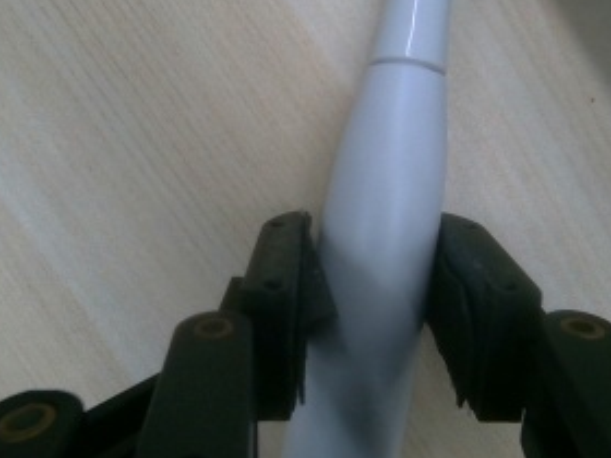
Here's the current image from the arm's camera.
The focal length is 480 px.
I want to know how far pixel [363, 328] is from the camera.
The depth is 8.4cm.
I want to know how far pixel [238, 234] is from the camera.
The depth is 11.5cm.
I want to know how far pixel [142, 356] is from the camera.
The depth is 12.0cm.
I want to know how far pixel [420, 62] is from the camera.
The depth is 8.2cm.
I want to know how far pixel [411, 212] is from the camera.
The depth is 8.2cm.
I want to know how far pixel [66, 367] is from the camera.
The depth is 12.1cm.
